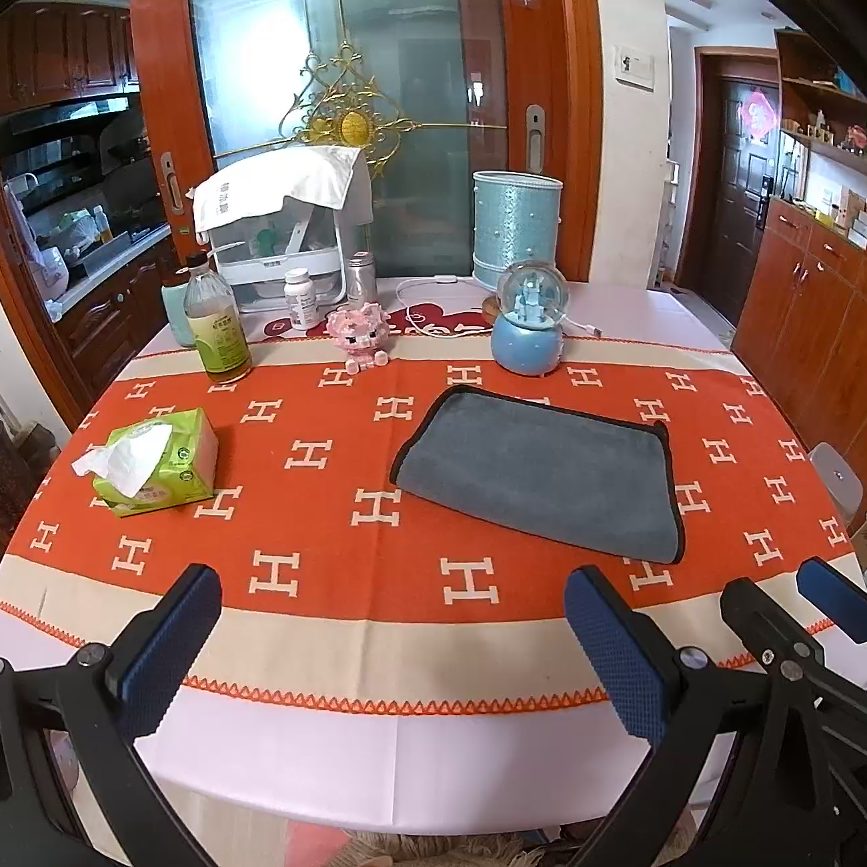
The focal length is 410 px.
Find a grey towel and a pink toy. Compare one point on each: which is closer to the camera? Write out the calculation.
Grey towel: at (555, 473), depth ≈ 39.8 cm
Pink toy: at (359, 332), depth ≈ 53.0 cm
Depths: 39.8 < 53.0
Closer: grey towel
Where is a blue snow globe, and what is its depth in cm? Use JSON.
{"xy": [533, 290], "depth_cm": 47.0}
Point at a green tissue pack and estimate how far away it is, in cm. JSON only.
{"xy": [185, 471], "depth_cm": 37.5}
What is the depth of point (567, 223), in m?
0.69
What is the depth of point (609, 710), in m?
0.24
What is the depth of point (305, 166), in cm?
53.8
